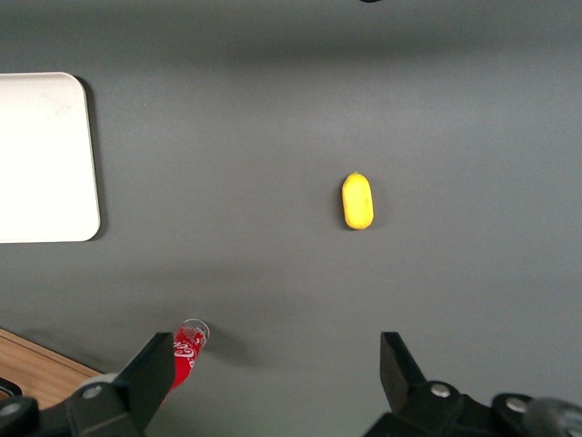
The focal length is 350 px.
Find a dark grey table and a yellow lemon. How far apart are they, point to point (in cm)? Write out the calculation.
Dark grey table: pixel (273, 117), depth ≈ 55.7 cm
Yellow lemon: pixel (356, 202), depth ≈ 52.7 cm
Offset across the image ≈ 18.6 cm
Depth offset = 55.7 - 52.7 = 3.0 cm
Straight-line distance = √(offset across the image² + depth offset²) = √(18.6² + 3.0²) = 18.8 cm
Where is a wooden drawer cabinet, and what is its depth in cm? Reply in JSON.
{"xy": [37, 365], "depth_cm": 57.7}
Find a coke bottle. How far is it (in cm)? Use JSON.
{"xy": [188, 353], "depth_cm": 52.6}
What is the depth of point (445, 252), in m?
0.591
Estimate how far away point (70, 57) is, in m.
0.541
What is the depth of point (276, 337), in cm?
61.4
